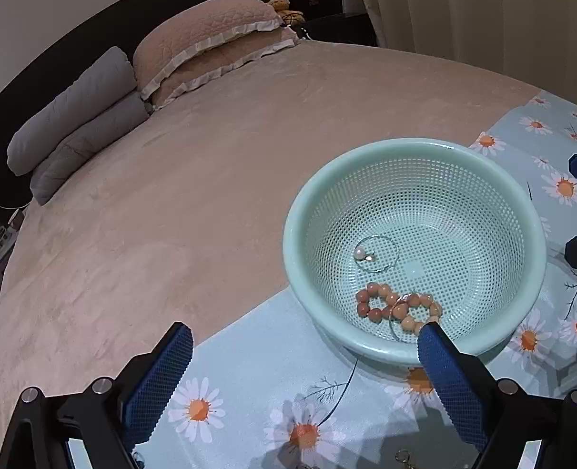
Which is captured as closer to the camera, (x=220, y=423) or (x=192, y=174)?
(x=220, y=423)

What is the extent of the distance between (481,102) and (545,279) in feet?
1.243

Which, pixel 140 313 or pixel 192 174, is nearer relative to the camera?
pixel 140 313

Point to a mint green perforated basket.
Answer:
[414, 353]

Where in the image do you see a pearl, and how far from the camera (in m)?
[361, 253], 0.279 m

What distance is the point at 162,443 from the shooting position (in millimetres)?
204

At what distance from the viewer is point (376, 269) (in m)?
0.270

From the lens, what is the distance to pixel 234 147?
52.2 centimetres

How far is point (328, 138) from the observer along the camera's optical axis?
44.9 cm

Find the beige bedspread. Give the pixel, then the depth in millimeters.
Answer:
(210, 172), 486 millimeters

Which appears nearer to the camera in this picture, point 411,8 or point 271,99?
point 271,99

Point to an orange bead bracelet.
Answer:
(388,303)

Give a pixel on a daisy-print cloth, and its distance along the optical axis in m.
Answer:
(257, 392), 0.222 m

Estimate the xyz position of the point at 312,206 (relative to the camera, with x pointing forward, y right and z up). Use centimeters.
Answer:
(25.0, 2.0, 2.4)

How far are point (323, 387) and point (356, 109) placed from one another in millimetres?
462

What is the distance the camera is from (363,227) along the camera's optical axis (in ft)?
0.990

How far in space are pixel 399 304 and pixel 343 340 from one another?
8.6 centimetres

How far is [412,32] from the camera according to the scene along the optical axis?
3.555 feet

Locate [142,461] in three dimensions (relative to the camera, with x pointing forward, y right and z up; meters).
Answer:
(0.198, -0.149, -0.221)

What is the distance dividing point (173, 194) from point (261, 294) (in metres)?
0.286

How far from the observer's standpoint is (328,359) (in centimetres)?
22.8

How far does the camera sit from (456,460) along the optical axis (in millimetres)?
141
